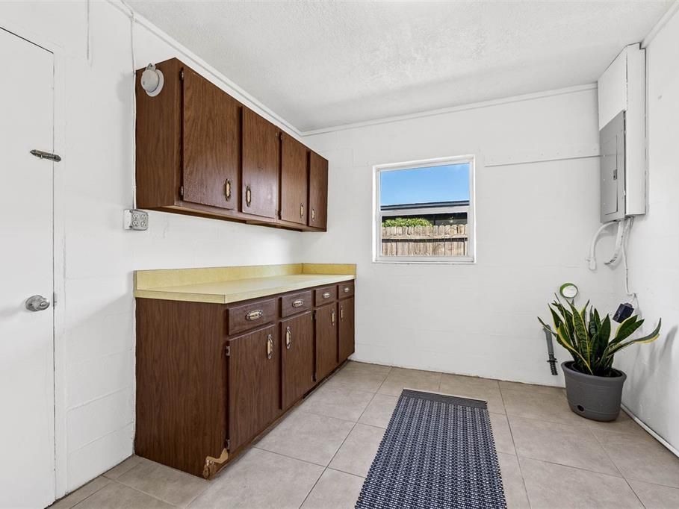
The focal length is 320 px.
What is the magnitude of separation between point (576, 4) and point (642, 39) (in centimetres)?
74

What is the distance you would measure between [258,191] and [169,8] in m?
1.17

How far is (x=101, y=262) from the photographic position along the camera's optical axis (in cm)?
173

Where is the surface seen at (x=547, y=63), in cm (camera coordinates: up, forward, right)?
(146, 238, 159)

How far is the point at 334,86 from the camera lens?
8.96 ft

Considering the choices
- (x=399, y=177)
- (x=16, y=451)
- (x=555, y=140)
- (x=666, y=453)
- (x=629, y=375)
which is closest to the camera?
(x=16, y=451)

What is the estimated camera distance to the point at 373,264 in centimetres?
340

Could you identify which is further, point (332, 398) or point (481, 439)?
point (332, 398)

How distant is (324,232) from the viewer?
3.64m

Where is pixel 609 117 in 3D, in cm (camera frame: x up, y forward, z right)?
(106, 241, 209)

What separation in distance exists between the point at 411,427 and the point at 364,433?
0.34 metres

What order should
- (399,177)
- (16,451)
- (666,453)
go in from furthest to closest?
(399,177)
(666,453)
(16,451)

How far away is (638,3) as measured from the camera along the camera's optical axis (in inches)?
70.8

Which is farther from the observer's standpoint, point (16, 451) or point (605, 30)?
point (605, 30)

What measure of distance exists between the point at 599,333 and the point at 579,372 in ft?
1.06

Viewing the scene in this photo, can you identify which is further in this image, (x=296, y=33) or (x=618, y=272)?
(x=618, y=272)

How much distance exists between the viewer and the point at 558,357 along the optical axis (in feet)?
8.94

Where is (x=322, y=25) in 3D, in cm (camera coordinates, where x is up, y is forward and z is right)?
(145, 200, -11)

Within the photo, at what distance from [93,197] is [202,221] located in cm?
72

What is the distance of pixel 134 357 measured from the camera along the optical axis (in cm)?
189

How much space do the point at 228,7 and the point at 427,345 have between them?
3.11m

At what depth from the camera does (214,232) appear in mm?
2478

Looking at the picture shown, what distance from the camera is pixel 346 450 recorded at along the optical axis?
6.18 feet
